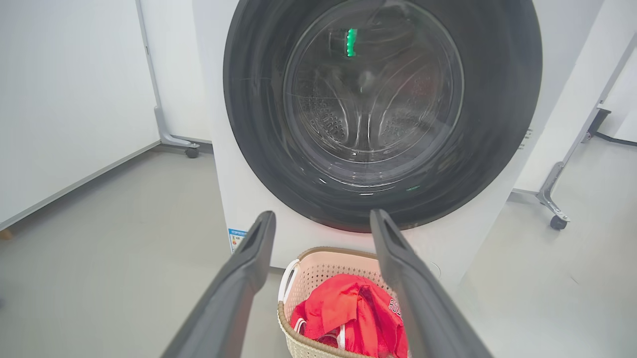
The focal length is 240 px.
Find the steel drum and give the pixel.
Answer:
(368, 120)

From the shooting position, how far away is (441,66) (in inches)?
14.86

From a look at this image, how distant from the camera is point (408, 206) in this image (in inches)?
17.52

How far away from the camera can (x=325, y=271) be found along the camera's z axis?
1.708 ft

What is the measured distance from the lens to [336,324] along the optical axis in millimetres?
409
